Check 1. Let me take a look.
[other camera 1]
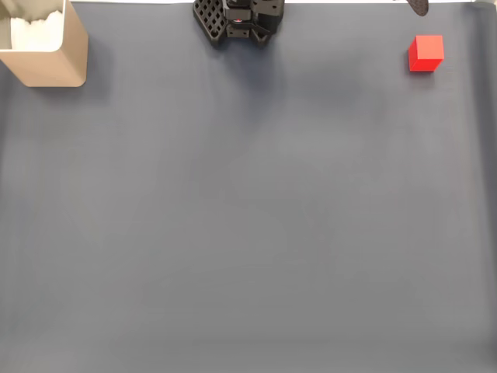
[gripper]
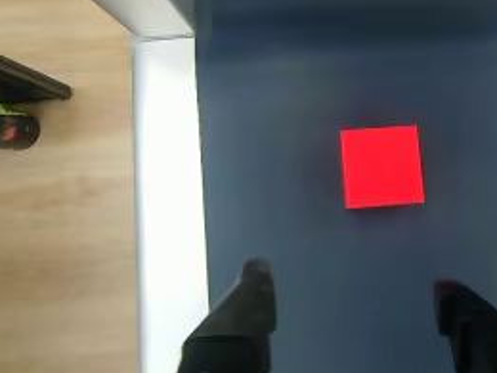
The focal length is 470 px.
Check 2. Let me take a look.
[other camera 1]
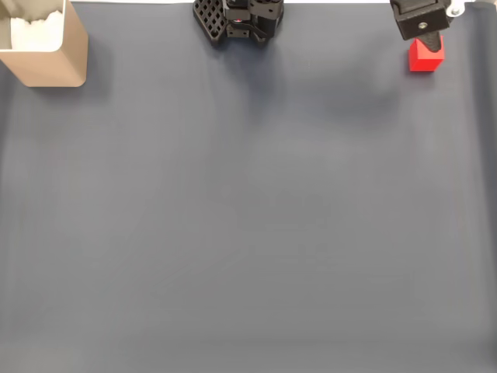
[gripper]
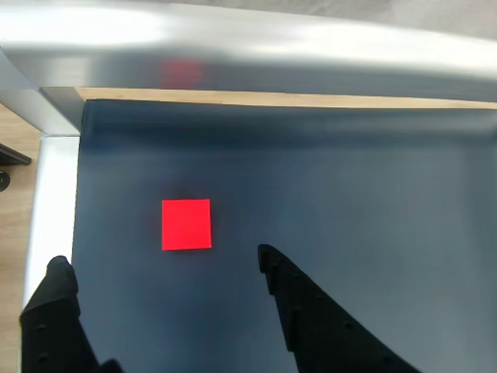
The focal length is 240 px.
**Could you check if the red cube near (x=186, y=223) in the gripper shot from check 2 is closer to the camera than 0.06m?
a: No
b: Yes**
a

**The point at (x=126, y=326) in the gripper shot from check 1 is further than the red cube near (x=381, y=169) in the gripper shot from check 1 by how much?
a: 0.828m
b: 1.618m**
a

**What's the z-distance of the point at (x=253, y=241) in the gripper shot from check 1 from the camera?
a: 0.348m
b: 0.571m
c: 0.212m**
c

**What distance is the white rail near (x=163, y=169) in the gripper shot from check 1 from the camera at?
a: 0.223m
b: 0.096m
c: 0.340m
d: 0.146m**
a

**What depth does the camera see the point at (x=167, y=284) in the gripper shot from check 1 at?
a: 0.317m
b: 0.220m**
b

